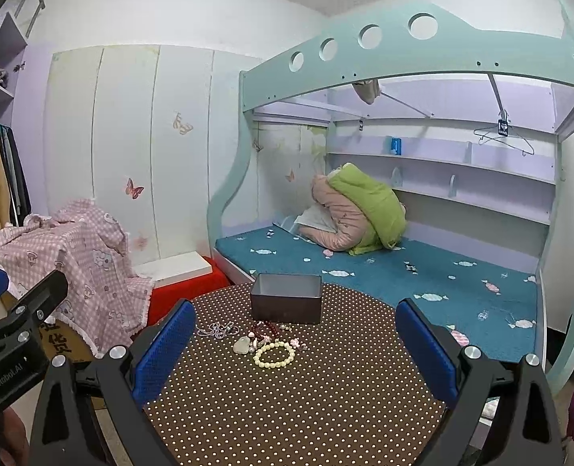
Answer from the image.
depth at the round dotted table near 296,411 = 0.286 m.
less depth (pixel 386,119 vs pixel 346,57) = Pixel 346,57.
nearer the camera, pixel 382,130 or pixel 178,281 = Pixel 178,281.
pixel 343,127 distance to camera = 2.054 m.
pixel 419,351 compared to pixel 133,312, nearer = Pixel 419,351.
